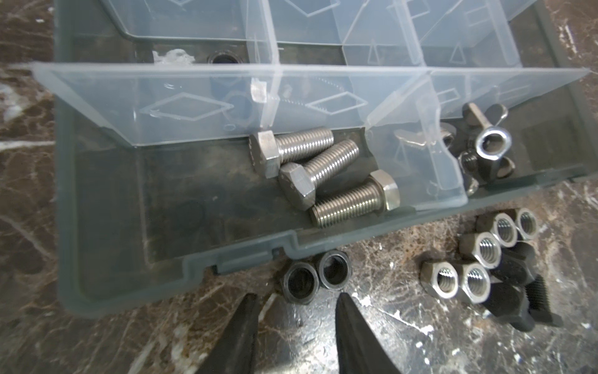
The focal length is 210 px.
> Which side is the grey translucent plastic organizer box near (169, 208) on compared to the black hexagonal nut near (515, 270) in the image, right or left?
left
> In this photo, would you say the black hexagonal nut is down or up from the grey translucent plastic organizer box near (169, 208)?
down
